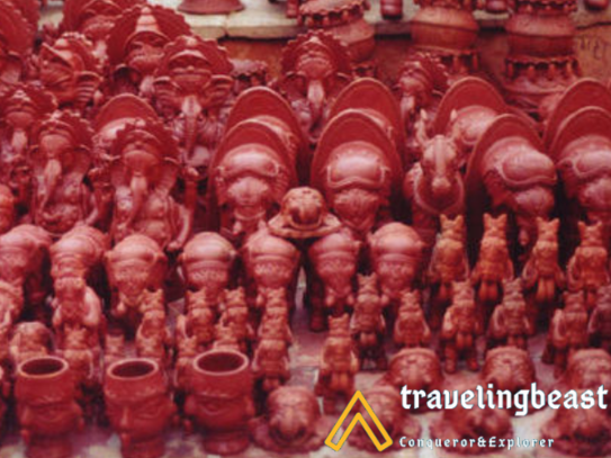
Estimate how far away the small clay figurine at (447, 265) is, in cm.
241.4
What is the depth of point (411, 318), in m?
2.314
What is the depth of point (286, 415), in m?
2.172
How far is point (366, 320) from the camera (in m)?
2.361
